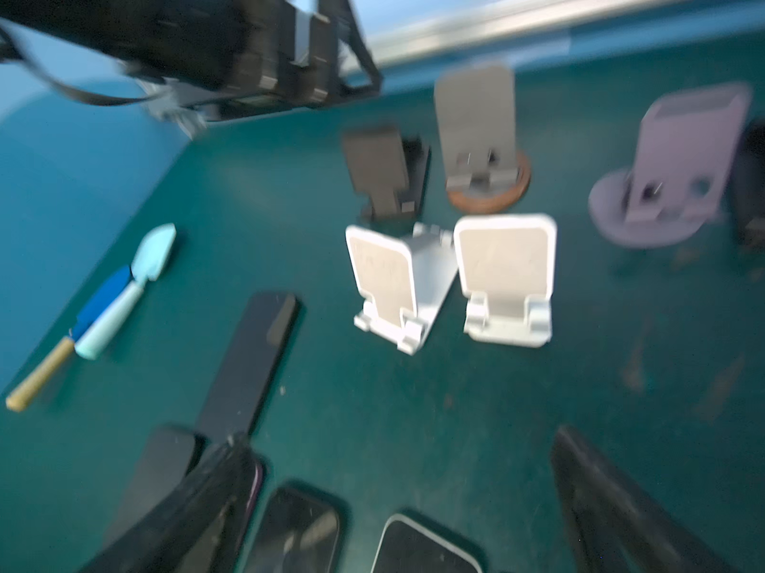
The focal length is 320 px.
**Question:** Homework: in the wrist camera image, how far above or below the gripper axis is the dark phone seen at (296, 542)? No need to be exact.
**Answer:** Move 200 mm down.

**Question:** What distance is the white stand seen at (404, 269) from the camera at? No need to be exact.
**Answer:** 252 mm.

**Question:** What's the distance to the dark phone seen at (296, 542) from the camera position? No need to be exact.
**Answer:** The dark phone seen at (296, 542) sits about 244 mm away.

**Question:** Does the ray from the fingers go within 50 mm of the white stand seen at (404, 269)? True or false?
**Answer:** True

